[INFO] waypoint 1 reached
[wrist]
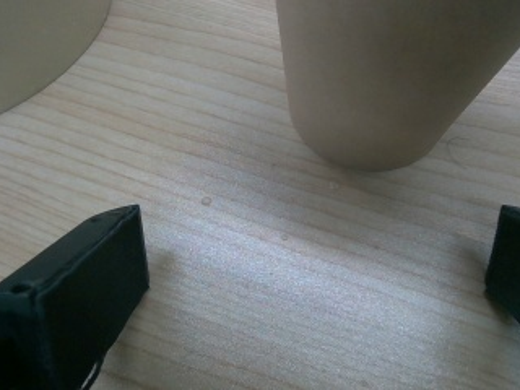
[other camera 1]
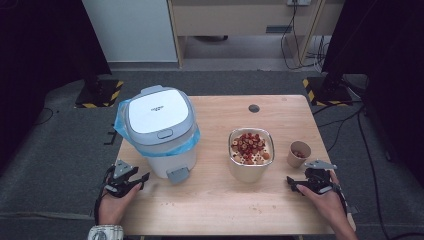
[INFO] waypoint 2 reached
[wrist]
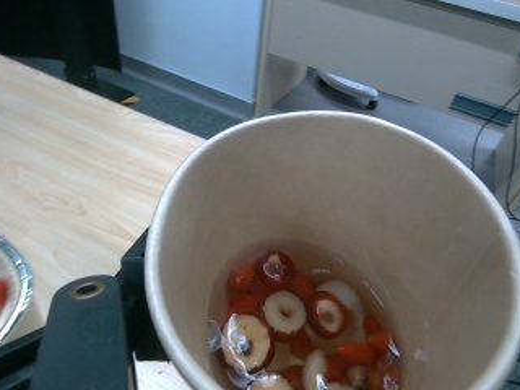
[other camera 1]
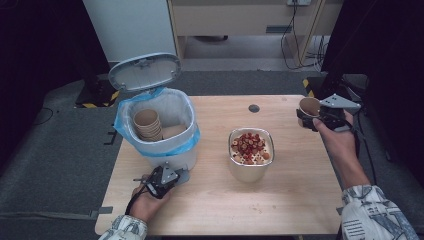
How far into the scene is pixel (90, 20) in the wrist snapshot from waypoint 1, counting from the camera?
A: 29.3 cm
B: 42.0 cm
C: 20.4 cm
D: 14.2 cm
D

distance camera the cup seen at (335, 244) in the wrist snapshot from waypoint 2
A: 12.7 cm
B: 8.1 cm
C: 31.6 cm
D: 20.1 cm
A

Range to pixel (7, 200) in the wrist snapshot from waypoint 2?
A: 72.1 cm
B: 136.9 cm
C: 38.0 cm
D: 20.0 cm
C

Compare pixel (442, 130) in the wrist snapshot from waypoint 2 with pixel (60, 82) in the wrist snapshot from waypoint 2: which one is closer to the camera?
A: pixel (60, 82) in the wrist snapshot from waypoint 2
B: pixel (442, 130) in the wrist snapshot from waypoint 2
A

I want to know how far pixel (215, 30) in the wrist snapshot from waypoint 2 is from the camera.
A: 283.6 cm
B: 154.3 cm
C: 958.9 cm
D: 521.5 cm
B

